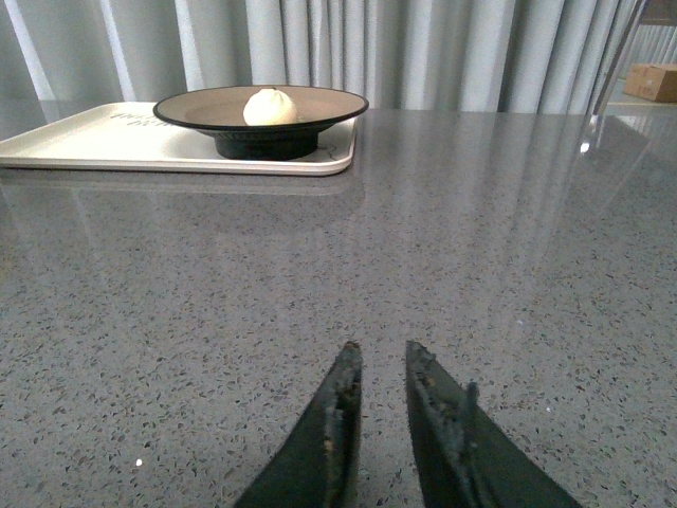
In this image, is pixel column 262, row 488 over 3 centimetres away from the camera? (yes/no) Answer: yes
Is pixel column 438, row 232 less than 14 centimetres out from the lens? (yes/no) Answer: no
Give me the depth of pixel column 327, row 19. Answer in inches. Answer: 24.5 inches
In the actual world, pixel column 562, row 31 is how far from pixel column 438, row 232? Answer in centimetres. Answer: 50.9 centimetres
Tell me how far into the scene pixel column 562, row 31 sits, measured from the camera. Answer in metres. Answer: 0.614 metres
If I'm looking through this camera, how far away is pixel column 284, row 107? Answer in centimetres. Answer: 43.3 centimetres
